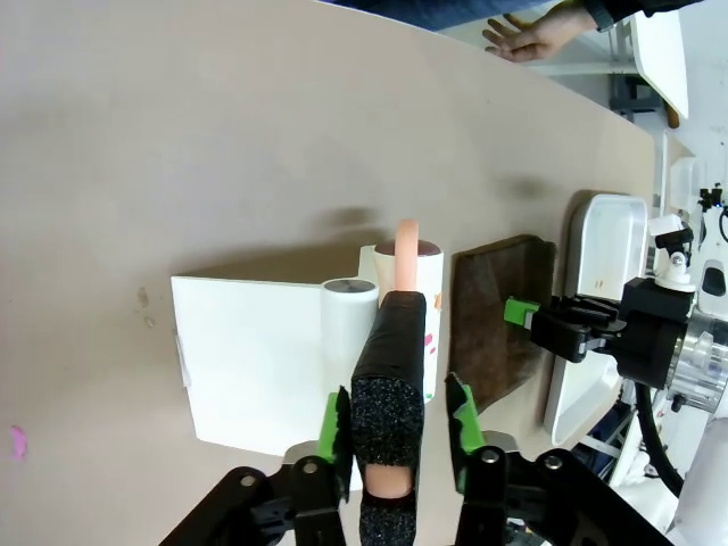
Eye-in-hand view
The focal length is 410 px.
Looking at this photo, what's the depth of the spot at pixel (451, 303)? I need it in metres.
0.341 m.

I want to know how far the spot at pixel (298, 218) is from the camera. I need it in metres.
0.243 m.

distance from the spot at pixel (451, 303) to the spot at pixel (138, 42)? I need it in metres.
0.294 m.

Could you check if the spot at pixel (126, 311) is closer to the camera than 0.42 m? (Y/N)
Y.

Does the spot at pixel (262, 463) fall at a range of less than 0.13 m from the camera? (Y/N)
N.

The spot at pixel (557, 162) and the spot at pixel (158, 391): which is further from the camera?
The spot at pixel (557, 162).

